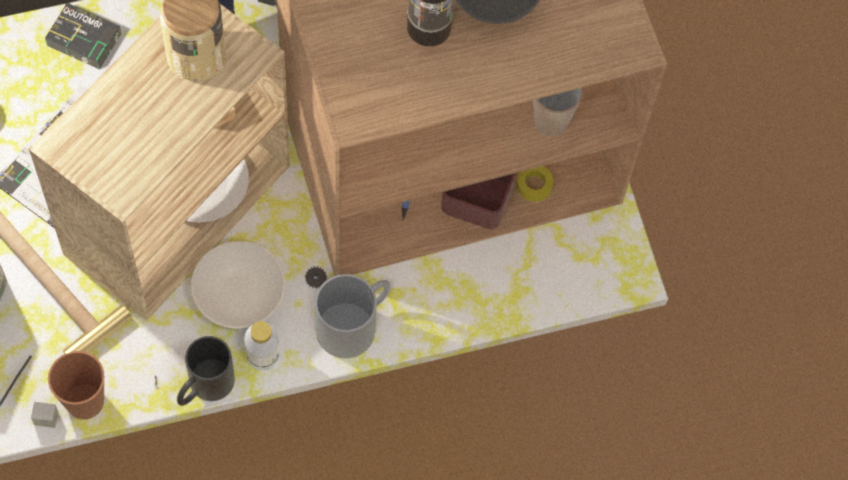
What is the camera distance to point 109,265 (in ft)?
9.53

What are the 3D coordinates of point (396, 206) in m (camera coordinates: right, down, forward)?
(-0.042, -0.051, 3.099)

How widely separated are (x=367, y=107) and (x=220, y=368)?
54.3 centimetres

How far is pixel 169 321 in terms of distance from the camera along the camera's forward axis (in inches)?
118.79

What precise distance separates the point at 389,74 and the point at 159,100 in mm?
322

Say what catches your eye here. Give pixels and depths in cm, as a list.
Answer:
- bottle [262, 346]: 291.8 cm
- box [83, 36]: 316.5 cm

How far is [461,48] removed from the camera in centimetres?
269.4

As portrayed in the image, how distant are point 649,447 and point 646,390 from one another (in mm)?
115

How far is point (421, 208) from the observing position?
309.9 centimetres

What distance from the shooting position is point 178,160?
2.71 meters

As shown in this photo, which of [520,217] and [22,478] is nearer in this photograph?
[520,217]

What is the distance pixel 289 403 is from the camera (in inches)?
152.66

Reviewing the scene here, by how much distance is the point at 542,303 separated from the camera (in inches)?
120.17

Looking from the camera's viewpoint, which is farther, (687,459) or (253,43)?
(687,459)

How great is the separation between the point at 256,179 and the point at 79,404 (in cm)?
47.2

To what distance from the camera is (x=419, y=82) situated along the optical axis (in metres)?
2.67

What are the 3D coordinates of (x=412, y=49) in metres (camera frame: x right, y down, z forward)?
(-0.015, -0.253, 2.691)
